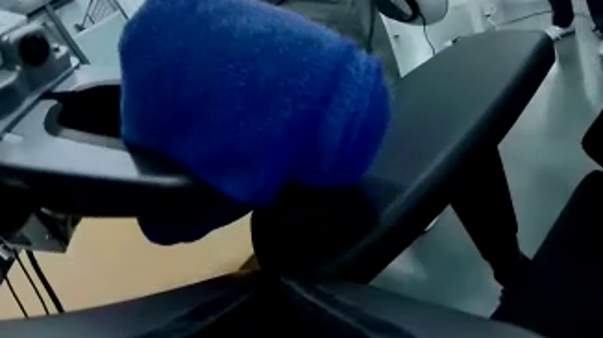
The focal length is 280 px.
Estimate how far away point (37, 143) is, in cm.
9.9
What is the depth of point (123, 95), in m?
0.09
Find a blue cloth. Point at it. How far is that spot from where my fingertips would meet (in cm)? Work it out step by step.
Where the fingertips would meet: pixel (265, 261), depth ≈ 10.7 cm
Blue cloth: pixel (237, 89), depth ≈ 7.2 cm
Ahead = object depth − fingertip depth = 7.2 − 10.7 = -3.5 cm
Right of the fingertips ≈ -0.5 cm
Down from the fingertips ≈ -6.4 cm
Distance = √(ahead² + right² + down²) = √((-3.5)² + (-0.5)² + (-6.4)²) = 7.3 cm
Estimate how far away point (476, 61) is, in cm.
16.7
